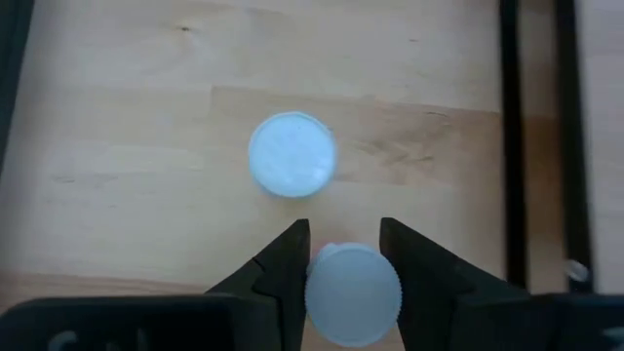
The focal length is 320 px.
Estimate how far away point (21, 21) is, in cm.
15.0
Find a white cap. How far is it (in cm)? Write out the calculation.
Location: (354, 284)
Opposite edges: (305, 294), (401, 294)
Size in the image = 401 − 305 = 96 px
Physical size ≈ 2.4 cm
Distance from the camera = focal length × physical size ÷ size in the image = 320 × 2.4 ÷ 96 = 8.0 cm
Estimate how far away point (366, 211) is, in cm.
15.7
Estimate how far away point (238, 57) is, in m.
0.162
